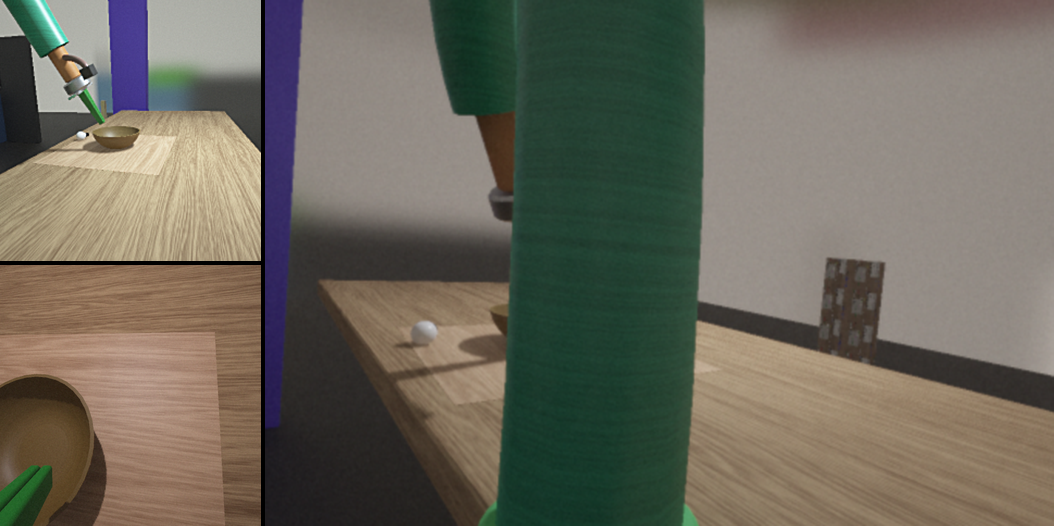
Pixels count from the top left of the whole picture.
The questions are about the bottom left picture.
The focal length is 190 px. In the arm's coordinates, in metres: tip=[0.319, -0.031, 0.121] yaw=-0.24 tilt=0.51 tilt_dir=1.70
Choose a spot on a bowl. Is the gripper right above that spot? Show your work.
Bowl: at (20, 442)
Going straight down, the gripper lands at: (77, 474)
Gap right in the picture ≈ -0.071 m
Gap up in the picture ≈ 0.031 m
Picture right, in the arm's axes = (cos(yaw), sin(yaw)) = (cos(-0.24), sin(-0.24)) = (0.971, -0.238)
Picture up, in the arm's axes = (-sin(yaw), cos(yaw)) = (0.238, 0.971)
Move = gap right * picture right + gap up * picture up = -0.071 * (0.971, -0.238) + 0.031 * (0.238, 0.971) = (-0.062, 0.047) m
New position = tip + move = (0.319, -0.031) + (-0.062, 0.047) = (0.257, 0.016) m
Distance to move = sqrt((-0.062)^2 + 0.047^2) = 0.078 m
Lined up (within 0.02 m)? 0.078 >= 0.02, so no
